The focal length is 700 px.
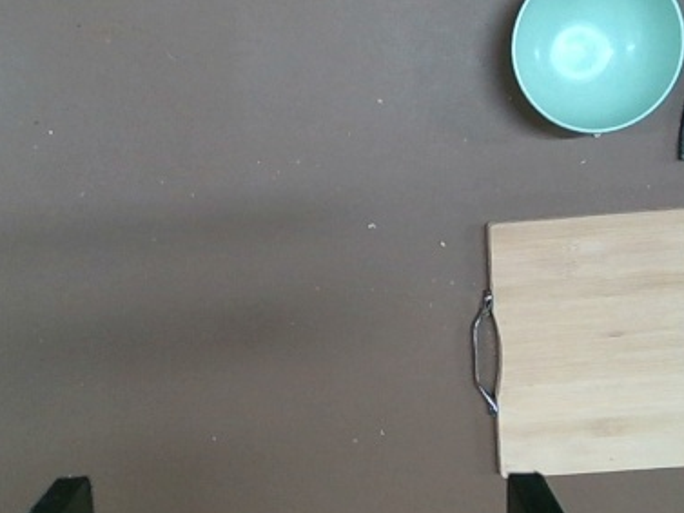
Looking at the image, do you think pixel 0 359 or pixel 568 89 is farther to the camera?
pixel 0 359

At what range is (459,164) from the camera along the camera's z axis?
0.604m

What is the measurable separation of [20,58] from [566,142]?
0.475 m

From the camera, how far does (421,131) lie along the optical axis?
59.9cm

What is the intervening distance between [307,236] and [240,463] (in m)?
0.226

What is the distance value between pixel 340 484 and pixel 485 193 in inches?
11.96

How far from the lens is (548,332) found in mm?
619

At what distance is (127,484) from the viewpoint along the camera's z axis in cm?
67.4

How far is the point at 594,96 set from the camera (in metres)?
0.568

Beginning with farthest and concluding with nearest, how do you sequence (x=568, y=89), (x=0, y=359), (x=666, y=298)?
(x=0, y=359) > (x=666, y=298) > (x=568, y=89)

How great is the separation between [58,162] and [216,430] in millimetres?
282

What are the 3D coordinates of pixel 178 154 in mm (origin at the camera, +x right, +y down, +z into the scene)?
(-142, -89, 609)

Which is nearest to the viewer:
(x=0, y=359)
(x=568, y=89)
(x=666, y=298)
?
(x=568, y=89)

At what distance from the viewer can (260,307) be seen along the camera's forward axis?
0.635 metres

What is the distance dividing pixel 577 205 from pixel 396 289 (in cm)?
17.4

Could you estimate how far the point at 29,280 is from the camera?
63.6cm

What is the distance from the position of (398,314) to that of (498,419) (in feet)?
0.436

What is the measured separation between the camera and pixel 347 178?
0.609 meters

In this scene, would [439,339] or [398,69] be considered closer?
[398,69]

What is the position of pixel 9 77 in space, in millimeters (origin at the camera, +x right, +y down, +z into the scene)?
(-287, -155, 601)

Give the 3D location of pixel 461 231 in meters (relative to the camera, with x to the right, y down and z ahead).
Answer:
(0.105, -0.022, 0.615)

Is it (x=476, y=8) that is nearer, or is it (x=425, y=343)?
(x=476, y=8)

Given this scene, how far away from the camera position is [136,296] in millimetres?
636
